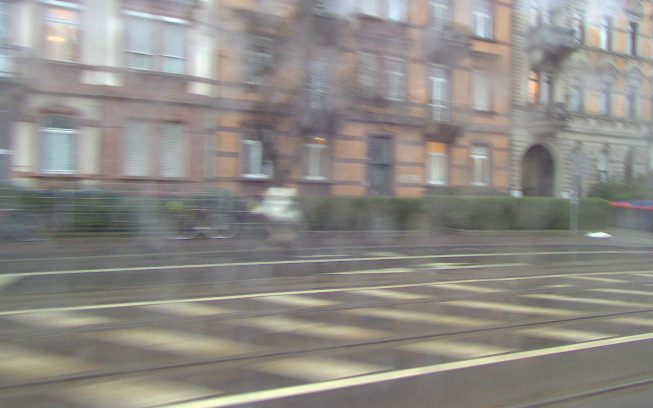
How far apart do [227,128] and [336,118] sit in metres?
4.42

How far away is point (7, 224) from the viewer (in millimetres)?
11571

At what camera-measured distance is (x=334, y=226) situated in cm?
1415

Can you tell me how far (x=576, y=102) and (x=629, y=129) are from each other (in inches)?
165

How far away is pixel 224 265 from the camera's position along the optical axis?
526 inches

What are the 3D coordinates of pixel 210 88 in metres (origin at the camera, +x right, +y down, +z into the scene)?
(-4.53, -4.36, 17.55)

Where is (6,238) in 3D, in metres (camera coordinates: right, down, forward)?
(-7.81, 0.81, 11.38)

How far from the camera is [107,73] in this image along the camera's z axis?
53.3ft

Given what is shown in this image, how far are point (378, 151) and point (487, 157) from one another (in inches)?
226

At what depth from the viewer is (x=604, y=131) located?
82.0ft

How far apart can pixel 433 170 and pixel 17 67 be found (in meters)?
17.1

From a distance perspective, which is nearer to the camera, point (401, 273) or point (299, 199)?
point (299, 199)

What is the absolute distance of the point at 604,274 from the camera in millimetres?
8129

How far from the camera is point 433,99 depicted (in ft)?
69.2

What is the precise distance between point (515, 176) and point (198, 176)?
15.7m

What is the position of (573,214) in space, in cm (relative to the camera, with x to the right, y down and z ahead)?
(963, 38, 1680)

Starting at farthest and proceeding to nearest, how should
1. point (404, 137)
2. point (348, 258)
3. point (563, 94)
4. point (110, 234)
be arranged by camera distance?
point (563, 94) > point (404, 137) > point (348, 258) > point (110, 234)

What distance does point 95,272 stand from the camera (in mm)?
12469

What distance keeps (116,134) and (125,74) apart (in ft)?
6.98

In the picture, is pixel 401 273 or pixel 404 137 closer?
pixel 401 273

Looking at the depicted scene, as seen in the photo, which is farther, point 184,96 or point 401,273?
point 184,96

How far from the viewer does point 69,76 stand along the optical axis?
15937 mm

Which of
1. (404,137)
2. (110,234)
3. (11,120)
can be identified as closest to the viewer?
(110,234)
